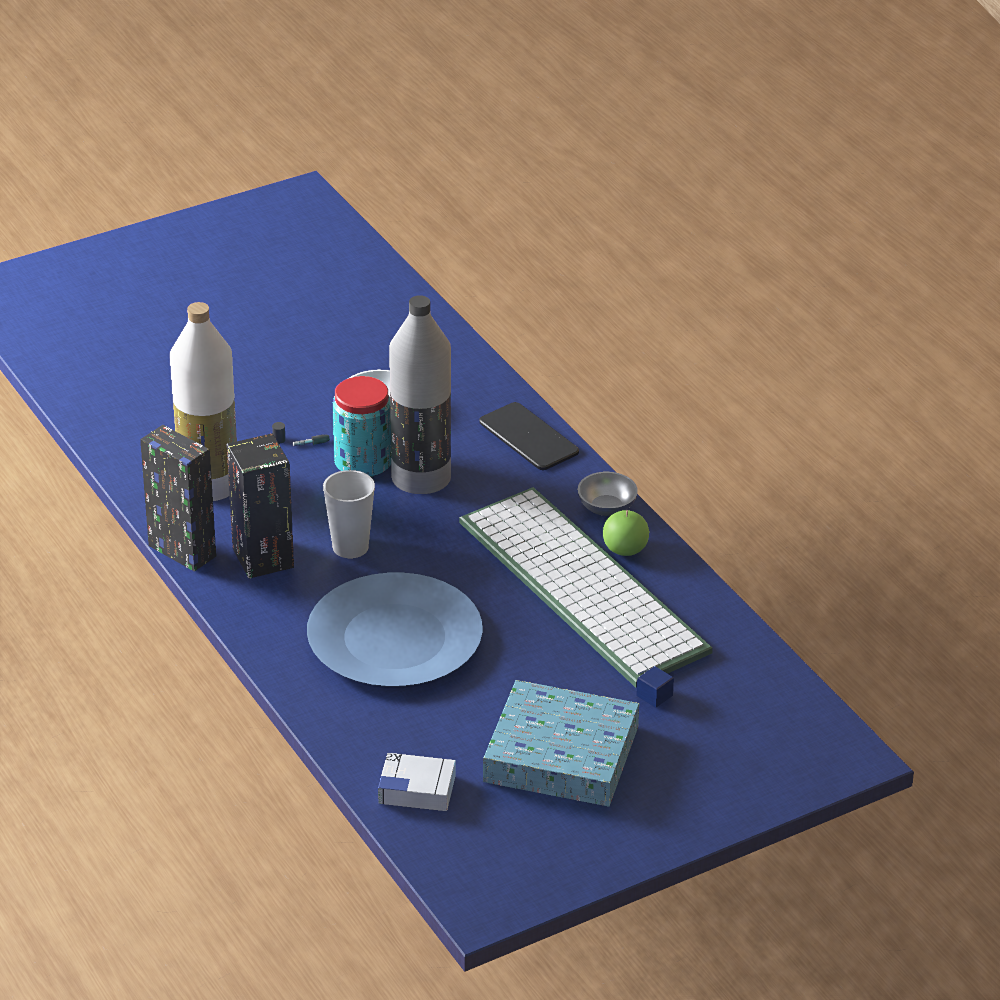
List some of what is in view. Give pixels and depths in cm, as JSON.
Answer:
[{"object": "bowl", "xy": [607, 492], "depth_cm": 456.3}, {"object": "plate", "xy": [394, 629], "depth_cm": 431.8}]

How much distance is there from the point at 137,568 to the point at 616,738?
1.828 meters

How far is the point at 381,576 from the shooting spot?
172.71 inches

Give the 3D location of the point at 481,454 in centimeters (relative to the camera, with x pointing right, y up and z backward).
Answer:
(-2.8, 6.8, -464.4)

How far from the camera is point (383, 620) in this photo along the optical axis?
4333 mm

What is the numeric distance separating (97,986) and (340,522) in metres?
0.968

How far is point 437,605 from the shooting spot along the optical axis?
4.352 m

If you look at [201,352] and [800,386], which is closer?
[201,352]

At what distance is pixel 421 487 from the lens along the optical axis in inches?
179.49

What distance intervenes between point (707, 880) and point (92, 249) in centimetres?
143.6

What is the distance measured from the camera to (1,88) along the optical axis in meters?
7.068

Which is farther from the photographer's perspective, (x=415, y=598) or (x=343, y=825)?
(x=343, y=825)

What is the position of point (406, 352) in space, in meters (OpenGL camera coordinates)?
(-0.133, 0.209, -4.425)

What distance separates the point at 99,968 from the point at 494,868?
1.181 metres

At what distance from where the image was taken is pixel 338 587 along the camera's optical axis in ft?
14.322

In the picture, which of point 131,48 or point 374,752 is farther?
point 131,48

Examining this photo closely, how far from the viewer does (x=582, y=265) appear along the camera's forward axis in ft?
21.369

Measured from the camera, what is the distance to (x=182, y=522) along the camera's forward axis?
4.379m
